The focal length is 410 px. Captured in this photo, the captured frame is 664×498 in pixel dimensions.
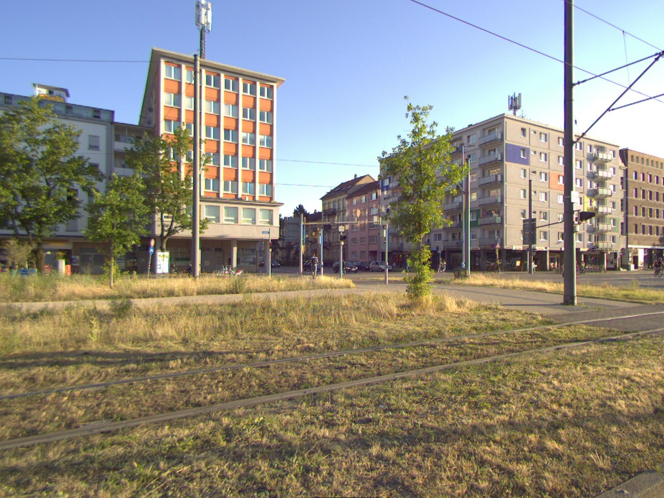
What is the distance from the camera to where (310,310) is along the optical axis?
11486 mm

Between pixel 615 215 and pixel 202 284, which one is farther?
pixel 615 215

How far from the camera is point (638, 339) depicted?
7.19 metres

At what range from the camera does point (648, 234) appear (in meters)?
74.2

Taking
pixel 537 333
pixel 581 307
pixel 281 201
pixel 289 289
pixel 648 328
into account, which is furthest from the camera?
pixel 281 201

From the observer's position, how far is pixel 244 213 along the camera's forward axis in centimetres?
4813

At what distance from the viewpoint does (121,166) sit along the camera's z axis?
4813 cm

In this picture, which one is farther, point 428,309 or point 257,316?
point 428,309

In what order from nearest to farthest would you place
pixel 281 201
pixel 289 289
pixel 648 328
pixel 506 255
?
1. pixel 648 328
2. pixel 289 289
3. pixel 281 201
4. pixel 506 255

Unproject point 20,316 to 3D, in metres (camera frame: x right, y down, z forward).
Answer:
(-7.56, 1.58, 10.19)

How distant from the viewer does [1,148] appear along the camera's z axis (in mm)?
33351

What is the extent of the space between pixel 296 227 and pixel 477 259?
109 feet

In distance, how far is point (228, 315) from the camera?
9697 mm

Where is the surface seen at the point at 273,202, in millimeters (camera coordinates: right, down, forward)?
(-6978, -5325, 49232)

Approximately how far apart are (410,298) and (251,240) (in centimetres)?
4556

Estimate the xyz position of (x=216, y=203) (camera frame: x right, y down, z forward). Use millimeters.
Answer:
(-12845, -4924, 46290)

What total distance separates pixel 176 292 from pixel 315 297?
5.85 m

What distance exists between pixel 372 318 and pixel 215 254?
45800mm

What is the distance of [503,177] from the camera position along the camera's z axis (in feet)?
182

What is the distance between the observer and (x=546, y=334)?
787 centimetres

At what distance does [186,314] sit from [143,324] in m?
2.15

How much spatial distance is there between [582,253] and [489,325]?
236 ft

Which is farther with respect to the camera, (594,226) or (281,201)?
(594,226)
